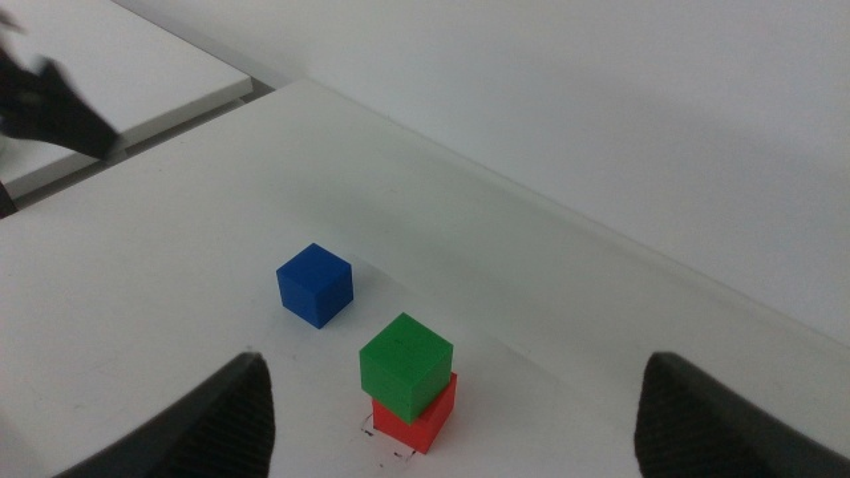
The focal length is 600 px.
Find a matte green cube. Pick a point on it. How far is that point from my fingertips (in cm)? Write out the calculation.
Where the fingertips would meet: pixel (458, 398), depth ~ 11.9 cm
Matte green cube: pixel (405, 357), depth ~ 43.3 cm
Ahead = object depth - fingertip depth = 43.3 - 11.9 = 31.4 cm
Right of the fingertips ~ -2.1 cm
Down from the fingertips ~ 5.5 cm
Total distance = sqrt(ahead**2 + right**2 + down**2) = sqrt(31.4**2 + (-2.1)**2 + 5.5**2) = 31.9 cm
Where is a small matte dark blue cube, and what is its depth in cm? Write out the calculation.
Pixel: (314, 278)
Edge pixels: (288, 308), (342, 260)
Apparent span = sqrt((342 - 288)**2 + (308 - 260)**2) = 72 px
Physical span ~ 7.1 cm
Depth = focal length * physical span / apparent span = 600 * 7.1 / 72 = 59.2 cm
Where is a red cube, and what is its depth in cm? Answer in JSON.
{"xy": [417, 433], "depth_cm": 47.0}
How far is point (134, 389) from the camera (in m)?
0.52
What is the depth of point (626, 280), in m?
0.64
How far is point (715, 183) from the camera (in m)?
0.59
